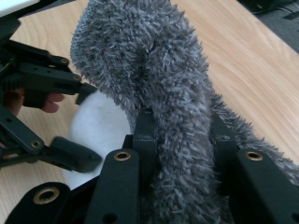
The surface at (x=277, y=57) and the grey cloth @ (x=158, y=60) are 31.6 cm apart.
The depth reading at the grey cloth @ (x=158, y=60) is 8.8 cm.
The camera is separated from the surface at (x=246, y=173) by 6.1 cm.
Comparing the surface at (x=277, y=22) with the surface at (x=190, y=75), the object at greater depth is the surface at (x=277, y=22).
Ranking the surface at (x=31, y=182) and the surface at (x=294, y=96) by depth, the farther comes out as the surface at (x=294, y=96).
